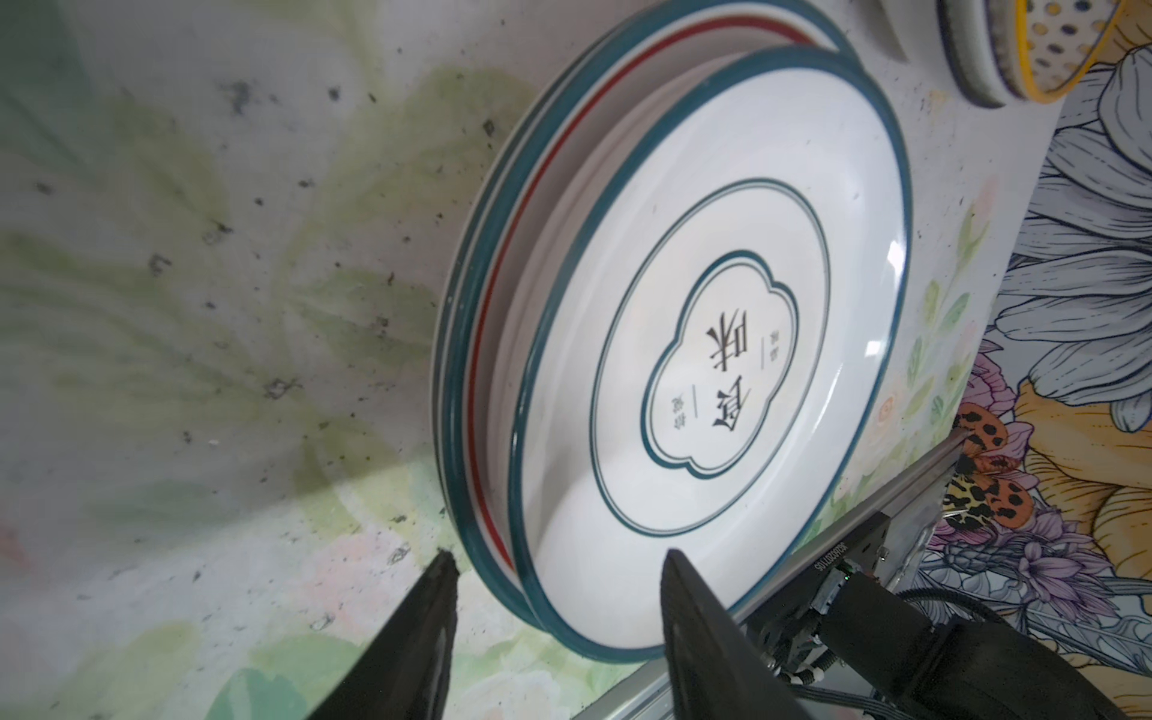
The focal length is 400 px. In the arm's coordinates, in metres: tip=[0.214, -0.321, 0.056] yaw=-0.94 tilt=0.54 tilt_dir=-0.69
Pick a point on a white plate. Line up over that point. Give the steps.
White plate: at (750, 213)
Where the gripper would land: (544, 546)
Error right in the picture ≈ 0.076 m
Error up in the picture ≈ 0.074 m
Picture right, in the arm's axes = (cos(yaw), sin(yaw)) = (cos(-0.94), sin(-0.94)) = (0.590, -0.808)
Picture up, in the arm's axes = (-sin(yaw), cos(yaw)) = (0.808, 0.590)
Move = error right × picture right + error up × picture up = 0.076 × (0.590, -0.808) + 0.074 × (0.808, 0.590) = (0.105, -0.018) m
Goal = tip + move = (0.214, -0.321) + (0.105, -0.018) = (0.319, -0.339) m
Distance to move = √(0.105² + (-0.018)²) = 0.107 m
Lined up already (within 0.02 m)? 0.107 ≥ 0.02, so no
